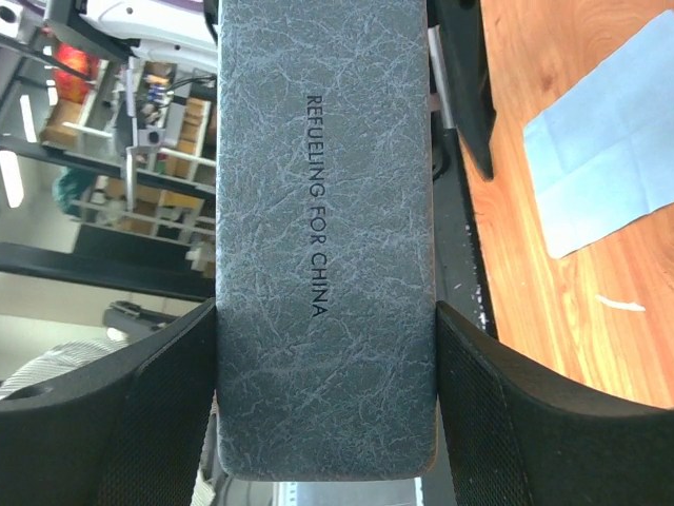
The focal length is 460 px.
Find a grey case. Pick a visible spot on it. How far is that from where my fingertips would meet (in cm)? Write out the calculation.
Where the fingertips would meet: at (328, 310), depth ≈ 14.9 cm
Grey case: at (326, 387), depth ≈ 11.9 cm
Forward = object depth - fingertip depth = 11.9 - 14.9 = -3.0 cm
Right of the fingertips ≈ 0.1 cm
Down from the fingertips ≈ 1.6 cm
Straight-line distance = sqrt(forward^2 + right^2 + down^2) = sqrt((-3.0)^2 + 0.1^2 + 1.6^2) = 3.4 cm
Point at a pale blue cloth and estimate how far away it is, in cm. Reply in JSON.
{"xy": [631, 142], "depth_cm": 31.1}
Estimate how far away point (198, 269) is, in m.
4.942
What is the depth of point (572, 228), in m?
0.341
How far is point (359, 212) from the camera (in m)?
0.120
